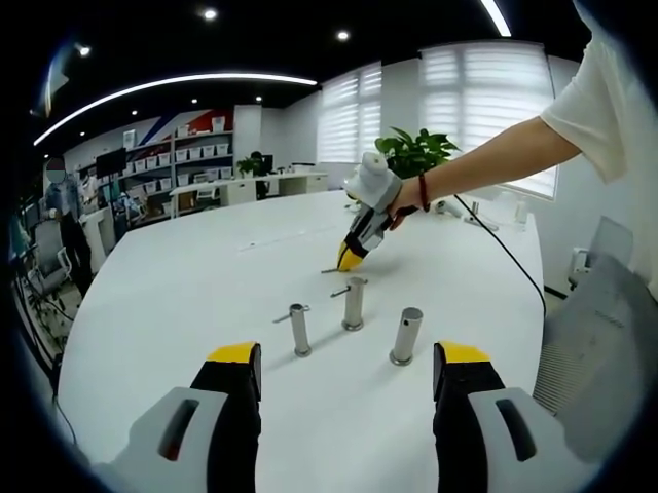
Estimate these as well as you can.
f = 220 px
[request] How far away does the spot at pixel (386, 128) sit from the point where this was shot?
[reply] 2.754 m
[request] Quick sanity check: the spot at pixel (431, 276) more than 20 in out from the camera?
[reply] Nope
